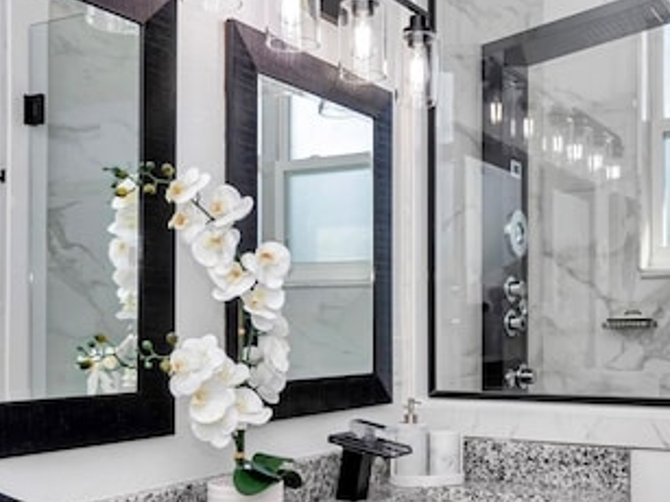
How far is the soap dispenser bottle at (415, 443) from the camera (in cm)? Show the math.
Edges: (412, 397), (407, 482)
True size ≈ 19.8 cm
Size in the image = √((412 - 407)² + (482 - 397)²) = 85 px
Focal length ≈ 900 px
Depth = focal length · true size / size in the image = 900 · 19.8 / 85 = 209.6 cm
